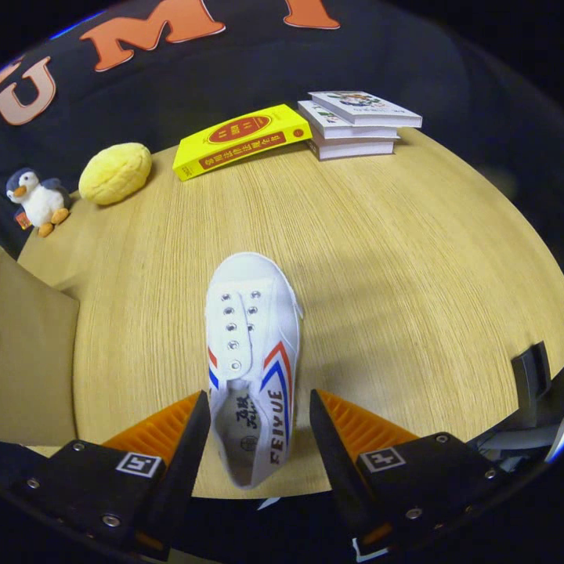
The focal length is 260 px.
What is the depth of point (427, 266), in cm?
25.3
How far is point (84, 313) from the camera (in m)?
0.328
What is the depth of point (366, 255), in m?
0.277
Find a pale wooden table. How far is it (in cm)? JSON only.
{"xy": [411, 258], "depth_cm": 26.2}
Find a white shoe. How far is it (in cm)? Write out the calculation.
Pixel: (253, 352)
Edges: (208, 370), (296, 370)
Size in the image = 296 − 208 = 88 px
Actual size ≈ 6.8 cm
Depth = focal length × actual size / size in the image = 260 × 6.8 / 88 = 20.1 cm
